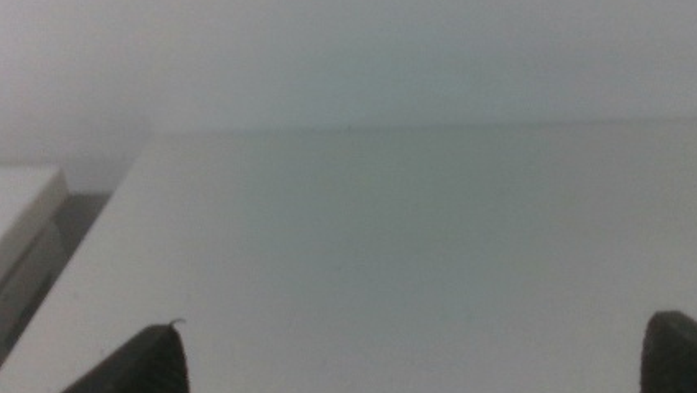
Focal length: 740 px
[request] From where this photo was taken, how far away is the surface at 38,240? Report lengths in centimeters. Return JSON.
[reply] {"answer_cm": 57.8}
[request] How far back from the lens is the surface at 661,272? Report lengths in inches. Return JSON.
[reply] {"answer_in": 17.3}
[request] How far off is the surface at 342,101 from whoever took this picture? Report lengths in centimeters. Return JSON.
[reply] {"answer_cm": 63.0}
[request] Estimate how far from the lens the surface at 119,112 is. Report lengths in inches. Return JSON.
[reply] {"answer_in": 25.4}
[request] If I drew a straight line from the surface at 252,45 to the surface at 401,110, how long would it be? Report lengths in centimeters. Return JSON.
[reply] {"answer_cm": 13.5}
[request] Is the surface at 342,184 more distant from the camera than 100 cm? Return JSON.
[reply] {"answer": false}
